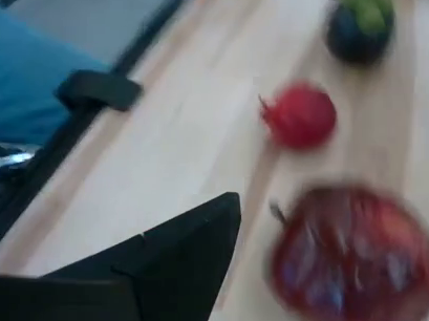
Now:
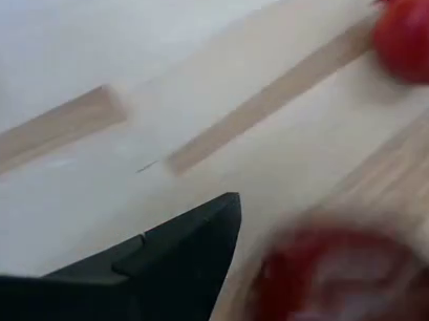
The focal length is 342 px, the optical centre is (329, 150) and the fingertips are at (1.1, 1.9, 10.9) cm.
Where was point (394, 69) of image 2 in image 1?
[303, 147]
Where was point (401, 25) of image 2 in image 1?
[283, 125]
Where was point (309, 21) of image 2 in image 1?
[238, 159]
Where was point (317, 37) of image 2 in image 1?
[249, 163]
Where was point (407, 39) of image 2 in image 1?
[292, 129]
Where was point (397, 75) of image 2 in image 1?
[306, 148]
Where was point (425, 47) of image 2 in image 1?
[304, 125]
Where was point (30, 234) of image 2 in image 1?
out of view
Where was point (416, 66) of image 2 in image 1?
[310, 137]
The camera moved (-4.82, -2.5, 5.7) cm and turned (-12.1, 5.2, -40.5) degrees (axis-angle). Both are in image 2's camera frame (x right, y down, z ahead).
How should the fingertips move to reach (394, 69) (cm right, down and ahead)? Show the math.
In image 1: (303, 147)
Lens distortion: small
Without the rotation = (303, 147) rotated by (12.1, -5.2, 40.5) degrees = (307, 51)
Shift in x = 307 - 394 = -87 px
Pixels from centre = 307 - 329 = -22 px
Depth = (focal length * move right - pixels from centre * move ahead) / shift = (342 * (-4.82) - (-22) * 5.7) / (-87) = (-1648.44 - (-125.4)) / (-87) = -1523.04 / (-87) = 17.5 cm
Right of the camera = (x - centre x) * depth / focal length = (394 - 329) * 17.5 / 342 = 3.3 cm
Down from the camera = (y - centre y) * depth / focal length = (69 - 150) * 17.5 / 342 = -4.1 cm
Offset = (right, down, depth) - fingertips = (3.3, -4.1, 17.5) - (1.1, 1.9, 10.9) = (2.2, -6.0, 6.6) cm
Between the fingers? no
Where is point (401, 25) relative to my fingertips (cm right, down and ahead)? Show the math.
In image 1: (283, 125)
Lens distortion: small
Without the rotation = (283, 125) rotated by (12.1, -5.2, 40.5) degrees = (305, 18)
Shift in x = 305 - 401 = -96 px
Pixels from centre = 305 - 329 = -24 px
Depth = (focal length * move right - pixels from centre * move ahead) / shift = (342 * (-4.82) - (-24) * 5.7) / (-96) = (-1648.44 - (-136.8)) / (-96) = -1511.64 / (-96) = 15.7 cm
Right of the camera = (x - centre x) * depth / focal length = (401 - 329) * 15.7 / 342 = 3.3 cm
Down from the camera = (y - centre y) * depth / focal length = (25 - 150) * 15.7 / 342 = -5.7 cm
Offset = (right, down, depth) - fingertips = (3.3, -5.7, 15.7) - (1.1, 1.9, 10.9) = (2.2, -7.6, 4.8) cm
Between the fingers? no
